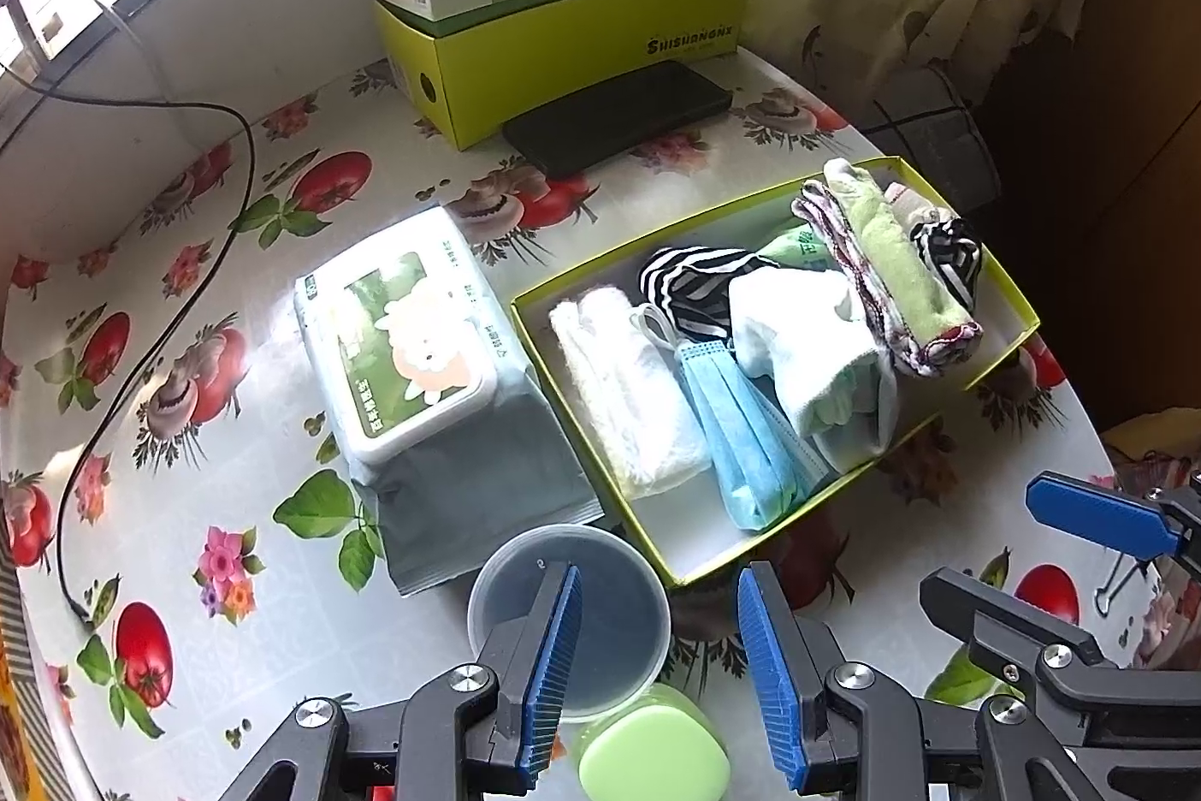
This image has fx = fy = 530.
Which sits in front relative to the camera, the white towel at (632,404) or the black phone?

the white towel

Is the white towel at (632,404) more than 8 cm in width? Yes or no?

no

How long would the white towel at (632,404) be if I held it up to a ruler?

10.0 cm

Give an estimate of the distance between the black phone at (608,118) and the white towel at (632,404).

23.2 cm

